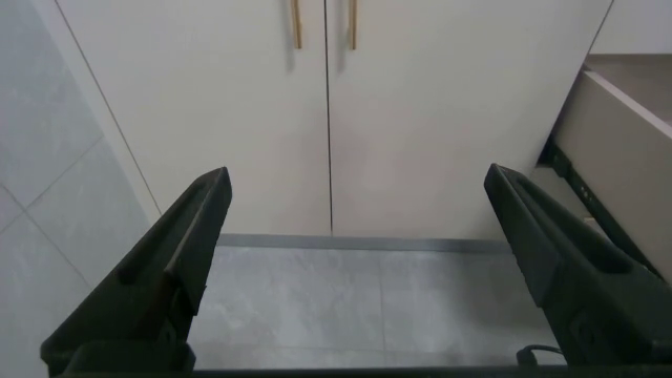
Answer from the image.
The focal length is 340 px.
Prompt: Work out how far the cabinet doors located at (420, 106) is from the camera's viewpoint. Report lengths in centimeters.
Response: approx. 60.8 centimeters

Prompt: Estimate the distance that separates the spot at (20, 145) and the cabinet doors located at (420, 106). Report lengths in centimeters.
Response: approx. 63.3 centimeters

Prompt: please estimate depth for the spot at (607, 87)
Report lengths in centimeters.
Response: approx. 52.1 centimeters

Prompt: What's the distance to the spot at (20, 145) from the camera position? Report lengths in centimeters.
Response: approx. 49.8 centimeters

